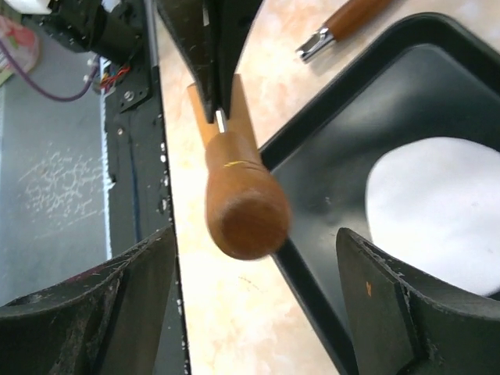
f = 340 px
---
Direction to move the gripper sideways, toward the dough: right.
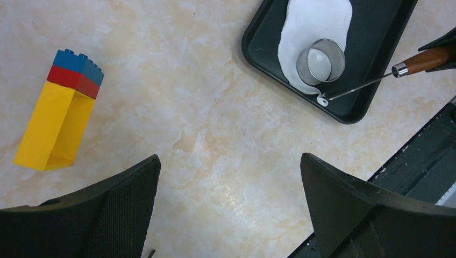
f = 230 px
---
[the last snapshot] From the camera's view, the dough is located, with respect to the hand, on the right.
